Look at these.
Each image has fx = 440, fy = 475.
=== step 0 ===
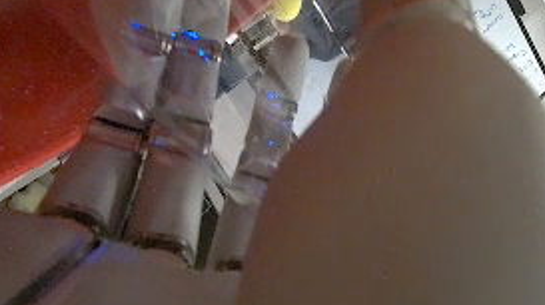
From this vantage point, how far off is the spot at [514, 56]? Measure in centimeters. 197 centimetres
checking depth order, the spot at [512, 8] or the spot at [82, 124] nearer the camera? the spot at [82, 124]
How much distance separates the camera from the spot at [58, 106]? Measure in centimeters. 16 centimetres
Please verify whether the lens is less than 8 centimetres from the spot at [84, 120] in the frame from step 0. no
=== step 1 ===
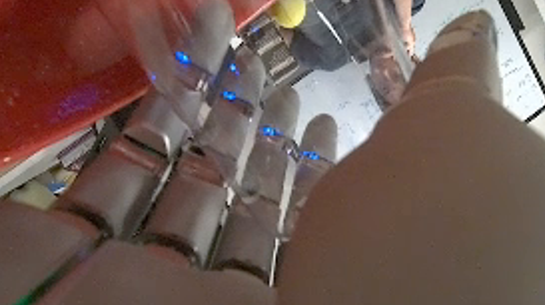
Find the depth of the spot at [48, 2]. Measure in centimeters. 16 centimetres
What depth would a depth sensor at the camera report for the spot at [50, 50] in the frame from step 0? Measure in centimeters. 16 centimetres
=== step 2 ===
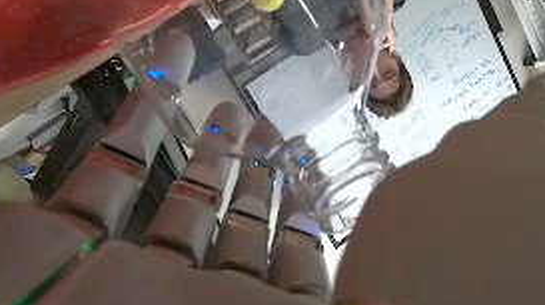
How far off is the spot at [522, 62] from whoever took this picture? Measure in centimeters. 225 centimetres
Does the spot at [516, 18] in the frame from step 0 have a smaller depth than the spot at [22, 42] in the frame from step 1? no
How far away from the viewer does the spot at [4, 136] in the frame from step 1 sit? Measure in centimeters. 15 centimetres
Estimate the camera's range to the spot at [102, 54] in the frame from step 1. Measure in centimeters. 17 centimetres
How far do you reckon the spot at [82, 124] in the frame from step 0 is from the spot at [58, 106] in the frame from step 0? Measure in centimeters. 1 centimetre
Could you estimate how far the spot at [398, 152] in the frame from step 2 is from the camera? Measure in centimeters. 203 centimetres
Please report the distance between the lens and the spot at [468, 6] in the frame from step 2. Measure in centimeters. 201 centimetres
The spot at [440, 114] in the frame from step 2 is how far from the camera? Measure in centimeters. 204 centimetres
